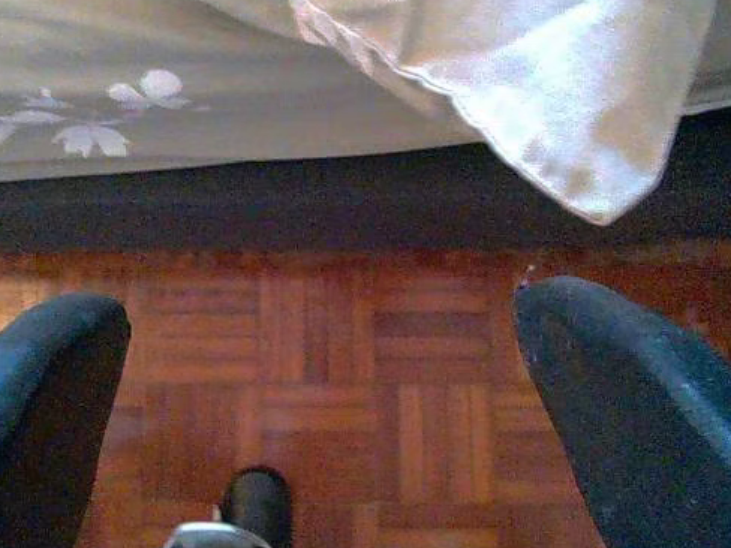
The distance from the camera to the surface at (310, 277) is 675mm.
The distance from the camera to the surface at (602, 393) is 82mm.
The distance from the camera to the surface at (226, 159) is 384mm.
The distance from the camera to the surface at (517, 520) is 673mm.
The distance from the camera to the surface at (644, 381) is 73mm.
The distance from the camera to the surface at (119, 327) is 94mm.
